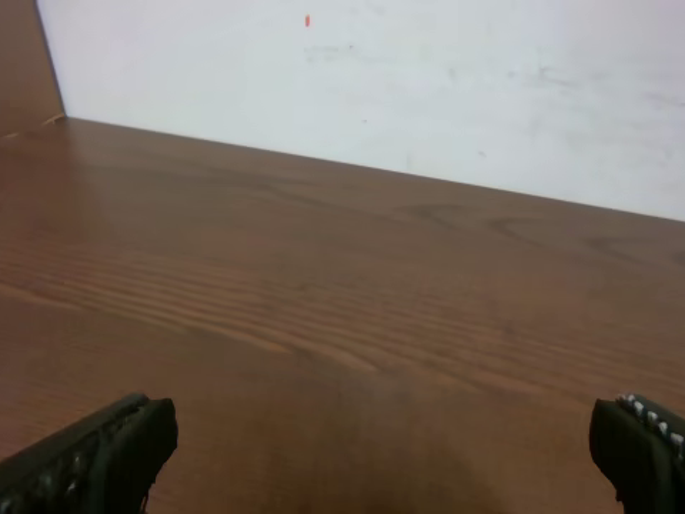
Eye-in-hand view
distance from camera to the point at 213,222? Report lengths in cm.
From where the picture was taken, the point at 213,222 is about 47.0 cm away.
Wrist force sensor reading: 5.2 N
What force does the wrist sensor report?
The wrist sensor reports a force of 5.2 N.
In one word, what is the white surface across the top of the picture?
Wall
Is the point at 465,354 or the point at 487,257 the nearer one?
In this photo, of the point at 465,354 and the point at 487,257, the one closer to the camera is the point at 465,354.
What is the depth value of the white wall at 497,84? Report lengths in cm.
Along the camera's viewing axis, the white wall at 497,84 is 52.3 cm out.
nearer the camera? the point at 438,242 or the point at 251,287
Measured from the camera, the closer of the point at 438,242 and the point at 251,287 is the point at 251,287.
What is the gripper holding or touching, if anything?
Nothing
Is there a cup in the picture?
No, there is no cup in view.
